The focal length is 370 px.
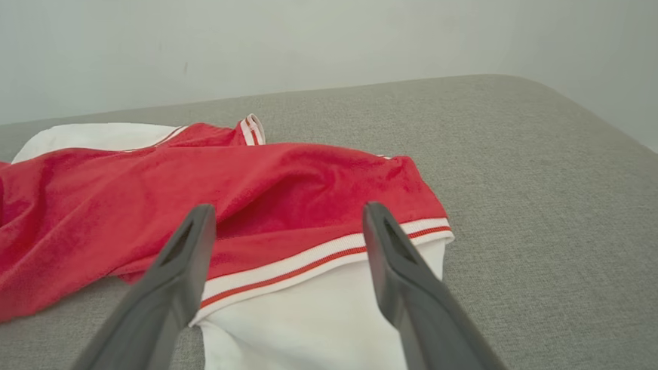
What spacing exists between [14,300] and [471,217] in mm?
299

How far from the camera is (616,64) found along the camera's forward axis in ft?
2.365

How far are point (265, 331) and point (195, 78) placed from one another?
56.1 centimetres

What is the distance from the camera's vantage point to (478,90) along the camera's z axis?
1.546ft

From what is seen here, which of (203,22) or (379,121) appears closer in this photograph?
(379,121)

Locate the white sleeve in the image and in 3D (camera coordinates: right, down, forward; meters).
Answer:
(308, 334), at (-0.011, 0.077, 0.185)

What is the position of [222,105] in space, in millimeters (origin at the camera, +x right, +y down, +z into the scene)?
(-130, -97, 446)

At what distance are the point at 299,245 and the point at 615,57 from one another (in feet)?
2.574

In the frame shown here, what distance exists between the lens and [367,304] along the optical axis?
201 millimetres

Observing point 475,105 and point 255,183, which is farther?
point 475,105

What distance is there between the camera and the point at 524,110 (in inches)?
16.57

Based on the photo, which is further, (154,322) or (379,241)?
(379,241)

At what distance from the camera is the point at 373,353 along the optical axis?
0.592ft

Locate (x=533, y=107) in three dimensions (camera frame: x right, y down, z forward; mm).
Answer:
(227, -86, 431)

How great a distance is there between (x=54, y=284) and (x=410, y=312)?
22.2 cm

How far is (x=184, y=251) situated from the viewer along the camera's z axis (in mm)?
88

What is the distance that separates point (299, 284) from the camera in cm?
20.8

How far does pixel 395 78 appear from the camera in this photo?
2.244 feet
